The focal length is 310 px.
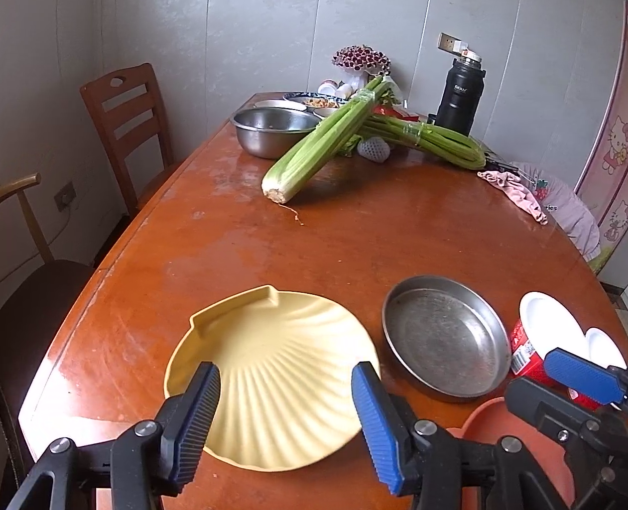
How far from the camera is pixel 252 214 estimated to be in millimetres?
378

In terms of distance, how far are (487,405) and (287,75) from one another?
3.824 ft

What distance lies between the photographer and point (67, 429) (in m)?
0.145

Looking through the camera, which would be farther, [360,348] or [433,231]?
[433,231]

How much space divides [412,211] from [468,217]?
116mm

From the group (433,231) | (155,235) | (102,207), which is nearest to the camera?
(155,235)

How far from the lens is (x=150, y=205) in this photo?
1.224 ft

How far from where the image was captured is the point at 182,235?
0.331 metres

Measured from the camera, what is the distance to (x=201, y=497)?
139 millimetres

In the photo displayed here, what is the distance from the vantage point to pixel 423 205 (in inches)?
18.51

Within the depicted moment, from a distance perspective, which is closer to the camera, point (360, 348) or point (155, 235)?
point (360, 348)

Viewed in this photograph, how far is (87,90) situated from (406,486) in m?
1.041

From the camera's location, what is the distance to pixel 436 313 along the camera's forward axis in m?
0.292

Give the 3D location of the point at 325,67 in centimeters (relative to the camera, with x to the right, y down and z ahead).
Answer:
(5.7, -70.5, 99.2)

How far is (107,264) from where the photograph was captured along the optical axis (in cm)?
28.0

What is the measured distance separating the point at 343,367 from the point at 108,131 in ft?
3.172

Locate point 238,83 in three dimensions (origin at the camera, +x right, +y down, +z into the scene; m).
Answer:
(-0.271, -0.670, 1.021)

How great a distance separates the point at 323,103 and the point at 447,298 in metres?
0.633

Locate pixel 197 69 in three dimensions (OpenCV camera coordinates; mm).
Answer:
(-424, -733, 968)

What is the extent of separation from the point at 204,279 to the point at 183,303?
36mm

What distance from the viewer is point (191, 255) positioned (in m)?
0.308

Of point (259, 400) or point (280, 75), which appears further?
point (280, 75)

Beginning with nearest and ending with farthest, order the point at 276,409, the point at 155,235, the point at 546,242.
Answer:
the point at 276,409
the point at 155,235
the point at 546,242
